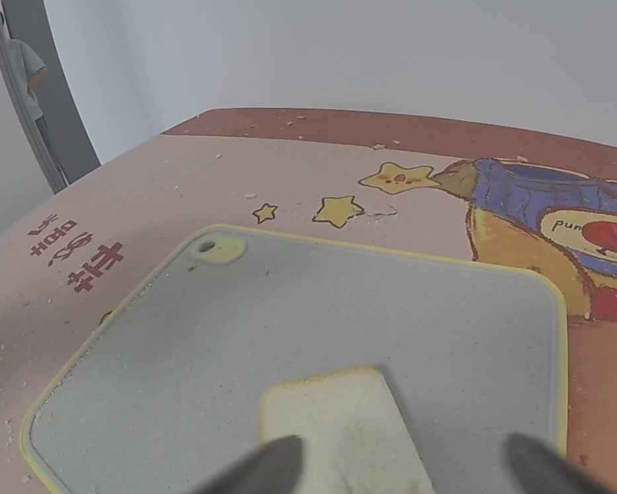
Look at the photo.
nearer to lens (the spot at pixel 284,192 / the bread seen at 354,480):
bread seen at 354,480
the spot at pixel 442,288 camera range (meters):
0.17
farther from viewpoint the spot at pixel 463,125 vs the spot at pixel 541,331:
spot at pixel 463,125
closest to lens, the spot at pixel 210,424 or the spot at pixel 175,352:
spot at pixel 210,424
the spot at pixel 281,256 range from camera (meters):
0.23
